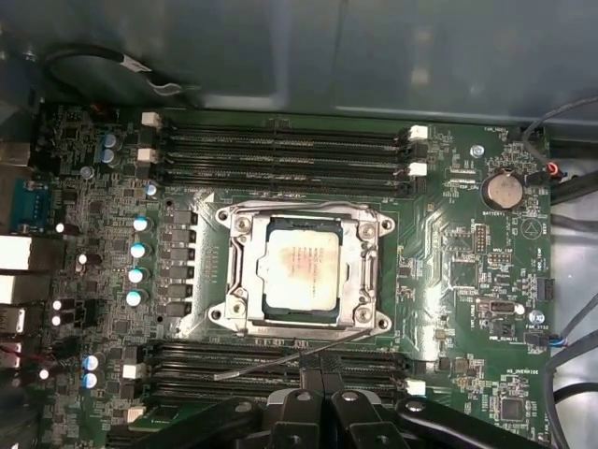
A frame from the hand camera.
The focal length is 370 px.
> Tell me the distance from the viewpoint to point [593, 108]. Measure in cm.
19.9 cm
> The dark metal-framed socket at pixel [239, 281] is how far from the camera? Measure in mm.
209 mm
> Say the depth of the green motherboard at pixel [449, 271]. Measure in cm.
21.5 cm
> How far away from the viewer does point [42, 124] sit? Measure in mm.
218 mm
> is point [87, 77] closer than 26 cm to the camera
Yes
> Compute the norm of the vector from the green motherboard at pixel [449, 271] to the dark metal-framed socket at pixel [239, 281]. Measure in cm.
12.2 cm
